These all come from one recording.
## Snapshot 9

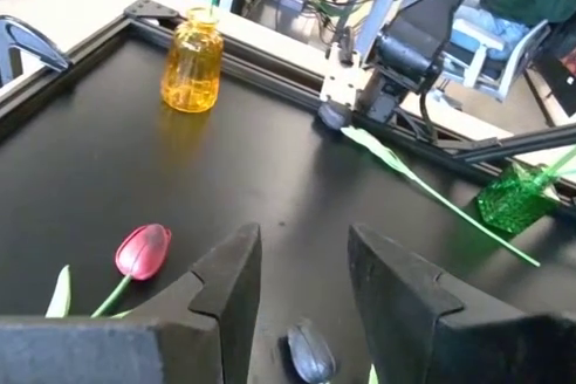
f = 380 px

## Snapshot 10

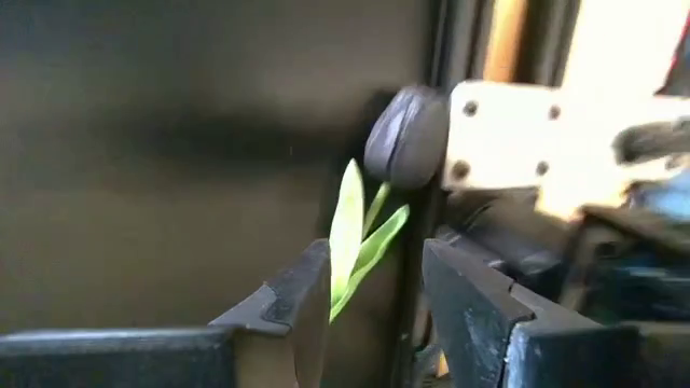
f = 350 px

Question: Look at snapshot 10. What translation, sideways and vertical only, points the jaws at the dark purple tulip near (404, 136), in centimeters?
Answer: 1.3 right, 2.5 up

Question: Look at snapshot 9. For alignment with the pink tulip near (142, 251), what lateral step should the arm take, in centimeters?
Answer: 11.1 left

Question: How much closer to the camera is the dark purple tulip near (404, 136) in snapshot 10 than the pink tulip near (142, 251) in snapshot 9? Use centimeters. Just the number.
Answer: 13.2

